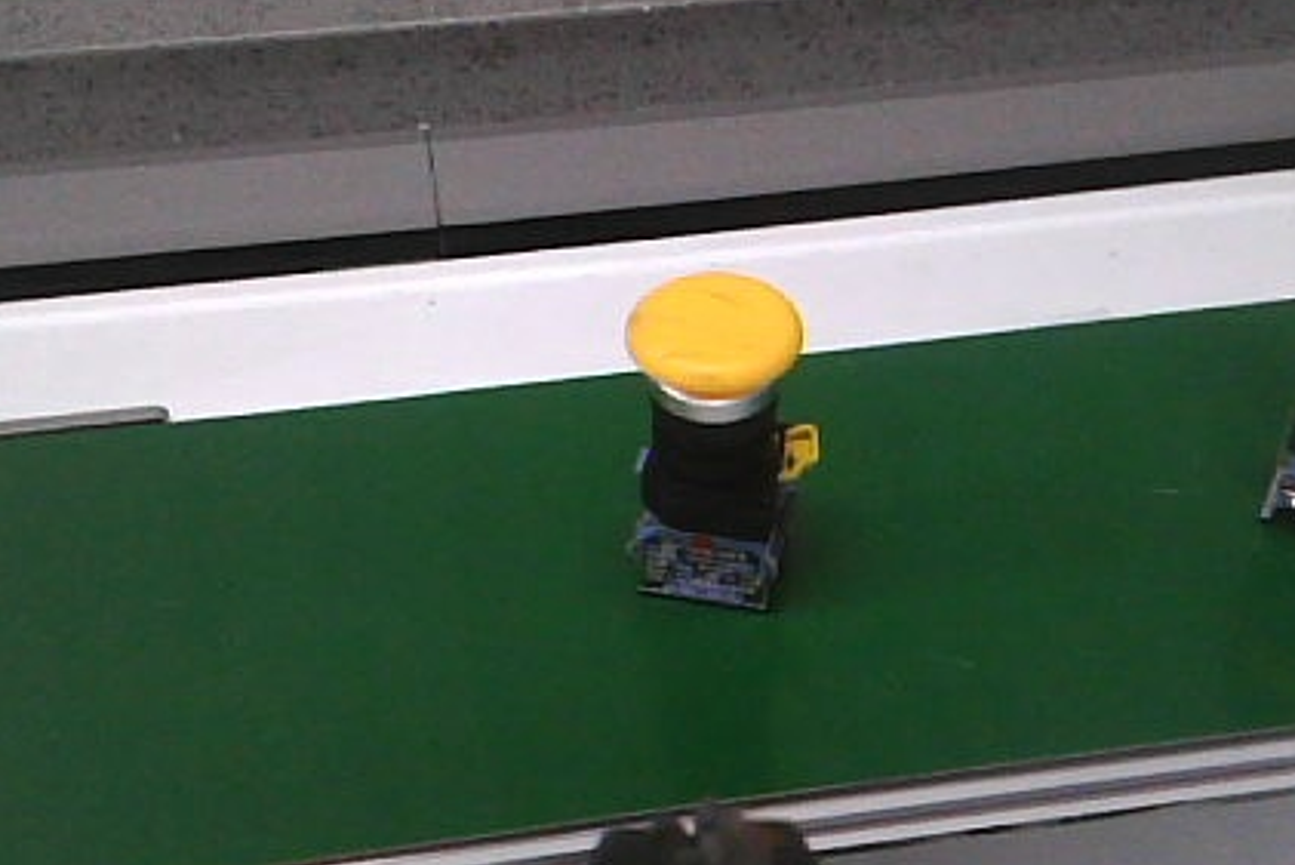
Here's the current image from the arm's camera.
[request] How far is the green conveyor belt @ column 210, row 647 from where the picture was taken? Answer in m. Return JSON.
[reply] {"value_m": 0.356}
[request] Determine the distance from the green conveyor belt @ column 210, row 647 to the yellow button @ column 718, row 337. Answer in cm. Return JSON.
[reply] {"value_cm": 14.2}
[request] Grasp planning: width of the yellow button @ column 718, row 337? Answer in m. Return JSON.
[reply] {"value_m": 0.036}
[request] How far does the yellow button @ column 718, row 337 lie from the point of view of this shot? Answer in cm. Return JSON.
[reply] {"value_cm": 31.5}
